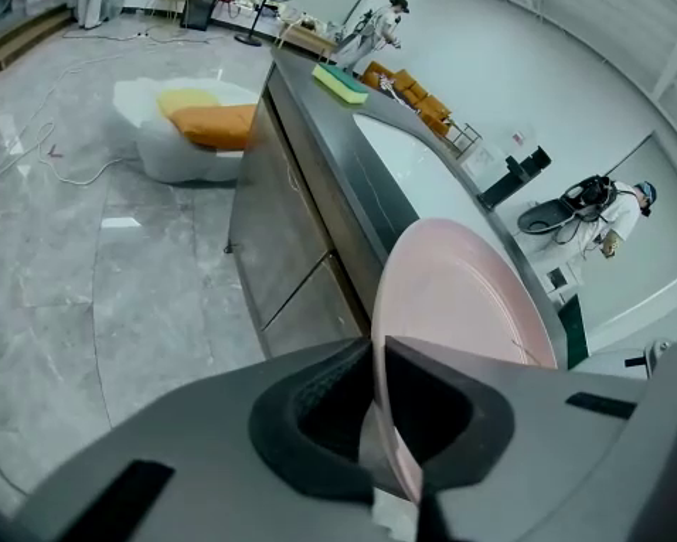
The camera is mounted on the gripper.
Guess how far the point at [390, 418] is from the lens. 0.098 m
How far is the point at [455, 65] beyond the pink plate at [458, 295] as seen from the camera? 1.782 m
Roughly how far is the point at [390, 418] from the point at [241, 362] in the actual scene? 0.681 m
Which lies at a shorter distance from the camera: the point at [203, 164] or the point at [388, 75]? the point at [203, 164]
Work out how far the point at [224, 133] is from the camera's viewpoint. 0.598 m
